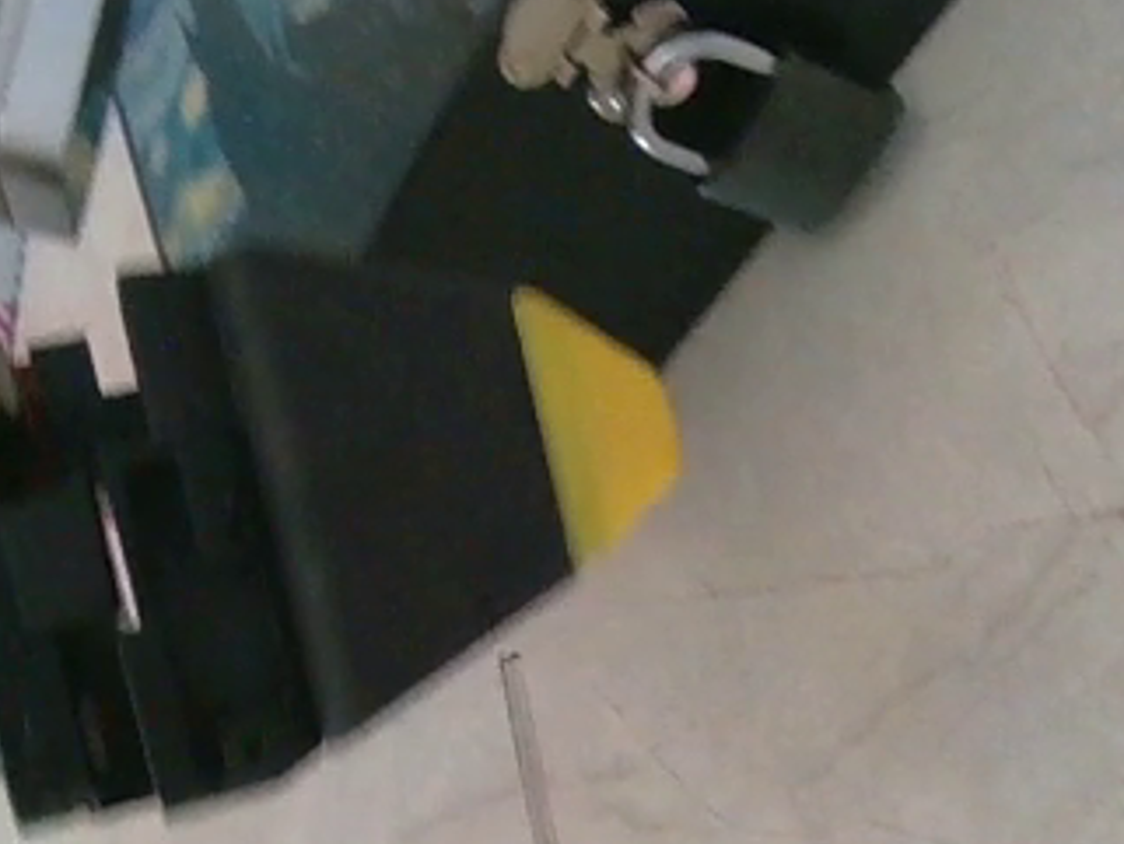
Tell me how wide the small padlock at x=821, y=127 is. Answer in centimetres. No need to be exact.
3cm
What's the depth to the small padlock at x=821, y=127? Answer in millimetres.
254mm
